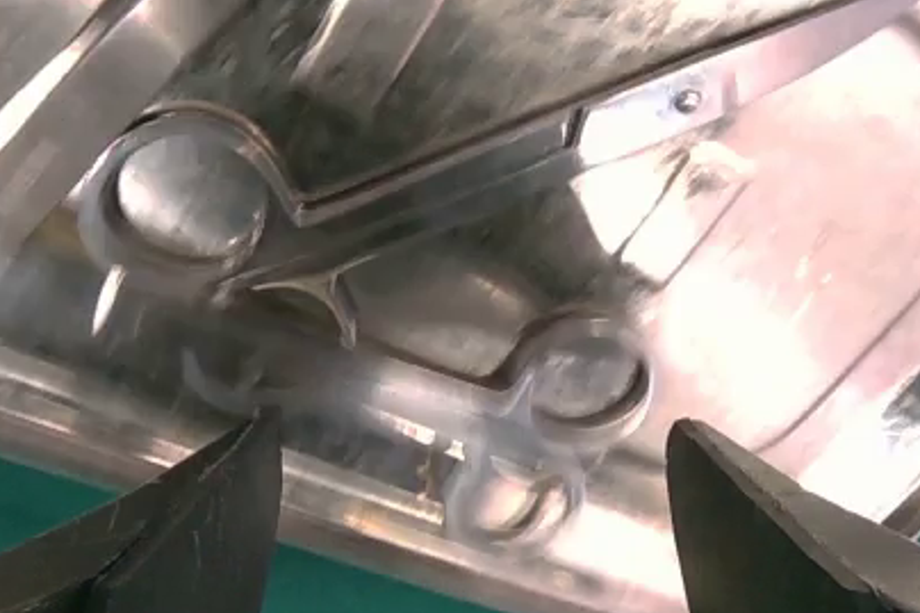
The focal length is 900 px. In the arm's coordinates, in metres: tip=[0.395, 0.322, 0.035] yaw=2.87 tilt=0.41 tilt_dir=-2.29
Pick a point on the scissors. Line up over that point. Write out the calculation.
Scissors: pixel (495, 420)
Going straight down, the gripper lands at: (457, 389)
Gap right in the picture ≈ 0.007 m
Gap up in the picture ≈ -0.008 m
Picture right, in the arm's axes = (cos(yaw), sin(yaw)) = (cos(2.87), sin(2.87)) = (-0.963, 0.268)
Picture up, in the arm's axes = (-sin(yaw), cos(yaw)) = (-0.268, -0.963)
Move = gap right * picture right + gap up * picture up = 0.007 * (-0.963, 0.268) + (-0.008) * (-0.268, -0.963) = (-0.005, 0.010) m
Target = tip + move = (0.395, 0.322) + (-0.005, 0.010) = (0.390, 0.332) m
Length of the move = sqrt((-0.005)^2 + 0.010^2) = 0.011 m
Lined up before the move (within 0.02 m)? 0.011 < 0.02, so yes
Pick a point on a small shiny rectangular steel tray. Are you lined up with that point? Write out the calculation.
Small shiny rectangular steel tray: pixel (868, 272)
Going straight down, the gripper lands at: (457, 389)
Gap right in the picture ≈ 0.078 m
Gap up in the picture ≈ 0.017 m
Picture right, in the arm's axes = (cos(yaw), sin(yaw)) = (cos(2.87), sin(2.87)) = (-0.963, 0.268)
Picture up, in the arm's axes = (-sin(yaw), cos(yaw)) = (-0.268, -0.963)
Move = gap right * picture right + gap up * picture up = 0.078 * (-0.963, 0.268) + 0.017 * (-0.268, -0.963) = (-0.080, 0.005) m
Target = tip + move = (0.395, 0.322) + (-0.080, 0.005) = (0.315, 0.327) m
Length of the move = sqrt((-0.080)^2 + 0.005^2) = 0.080 m
Lined up (within 0.02 m)? 0.080 >= 0.02, so no
